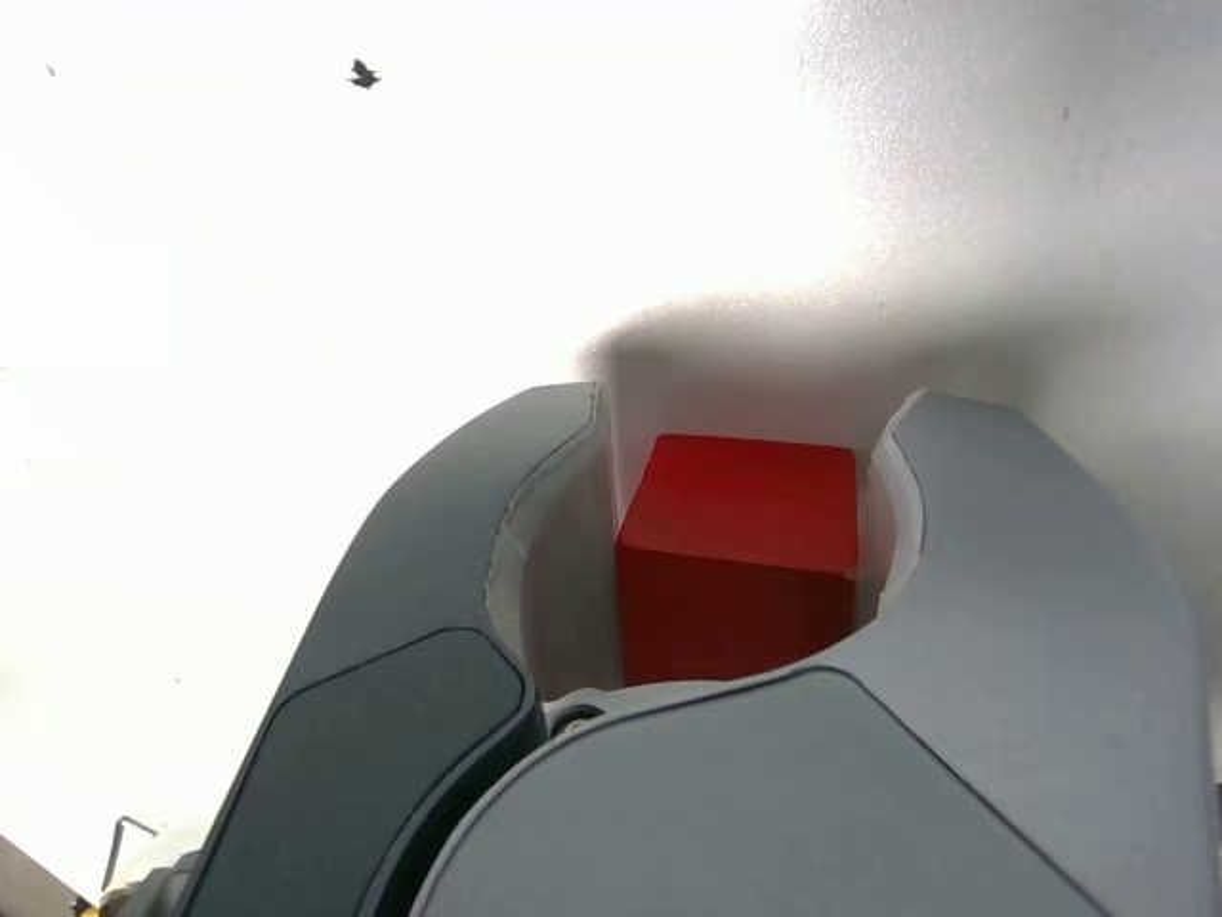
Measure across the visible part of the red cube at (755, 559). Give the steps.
Physical span ~ 3.8 cm
Opposite edges: (617, 559), (856, 559)
Span in the image = 856 - 617 = 239 px
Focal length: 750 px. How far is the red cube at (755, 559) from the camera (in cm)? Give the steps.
Depth = focal length * physical span / span in the image = 750 * 3.8 / 239 = 11.9 cm
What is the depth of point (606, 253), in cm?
14.1
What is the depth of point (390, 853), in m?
0.058
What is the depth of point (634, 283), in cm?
14.2
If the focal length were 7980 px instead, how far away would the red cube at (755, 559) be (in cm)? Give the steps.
Depth = focal length * physical span / span in the image = 7980 * 3.8 / 239 = 126.9 cm
